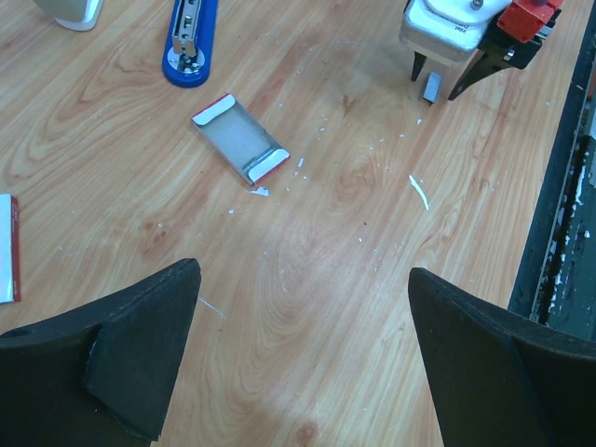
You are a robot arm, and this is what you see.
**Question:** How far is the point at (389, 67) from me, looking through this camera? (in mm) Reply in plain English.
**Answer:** The point at (389, 67) appears at a camera distance of 348 mm.

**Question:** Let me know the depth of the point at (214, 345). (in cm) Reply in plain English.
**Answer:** The distance from the camera to the point at (214, 345) is 24.4 cm.

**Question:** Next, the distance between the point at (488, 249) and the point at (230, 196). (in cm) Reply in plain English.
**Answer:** The distance from the point at (488, 249) to the point at (230, 196) is 22.5 cm.

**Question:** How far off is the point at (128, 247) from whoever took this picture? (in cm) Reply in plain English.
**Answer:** Looking through the camera, the point at (128, 247) is about 24.8 cm away.

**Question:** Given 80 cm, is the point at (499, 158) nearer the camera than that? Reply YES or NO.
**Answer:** YES

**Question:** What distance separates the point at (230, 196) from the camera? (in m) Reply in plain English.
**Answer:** The z-distance from the camera to the point at (230, 196) is 0.276 m.

